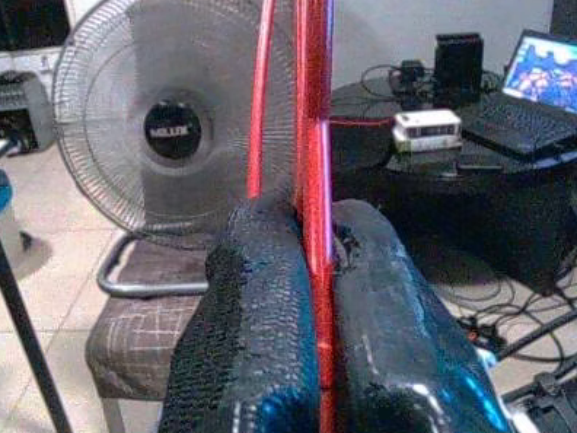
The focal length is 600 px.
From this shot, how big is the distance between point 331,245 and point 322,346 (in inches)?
0.49

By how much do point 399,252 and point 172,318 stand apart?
1.009 metres

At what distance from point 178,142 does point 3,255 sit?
1.415ft

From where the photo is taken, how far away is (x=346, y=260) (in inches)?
2.80

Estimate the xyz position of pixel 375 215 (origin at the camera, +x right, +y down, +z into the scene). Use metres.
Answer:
(0.012, 0.000, 0.082)

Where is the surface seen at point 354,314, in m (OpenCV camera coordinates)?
(0.007, 0.010, 0.064)

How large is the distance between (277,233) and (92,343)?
102.8cm

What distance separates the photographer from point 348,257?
71mm

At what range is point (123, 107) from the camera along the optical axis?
3.070 feet

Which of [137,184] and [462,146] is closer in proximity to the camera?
[137,184]

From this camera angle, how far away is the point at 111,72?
917mm

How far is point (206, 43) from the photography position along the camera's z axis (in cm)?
89.7

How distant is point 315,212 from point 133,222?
3.303ft

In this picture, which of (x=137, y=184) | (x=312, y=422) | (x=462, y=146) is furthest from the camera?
(x=462, y=146)

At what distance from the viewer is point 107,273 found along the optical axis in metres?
1.145

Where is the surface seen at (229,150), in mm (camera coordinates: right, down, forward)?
(-97, -107, 962)

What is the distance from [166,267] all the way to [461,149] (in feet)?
2.733

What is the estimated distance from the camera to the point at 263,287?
67 millimetres

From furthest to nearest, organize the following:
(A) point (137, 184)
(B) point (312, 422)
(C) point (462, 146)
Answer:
(C) point (462, 146)
(A) point (137, 184)
(B) point (312, 422)

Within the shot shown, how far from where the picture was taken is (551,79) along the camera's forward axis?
161.9cm

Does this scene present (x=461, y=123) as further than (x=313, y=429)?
Yes

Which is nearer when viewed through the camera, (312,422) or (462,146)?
(312,422)

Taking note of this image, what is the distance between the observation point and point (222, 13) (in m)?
0.883
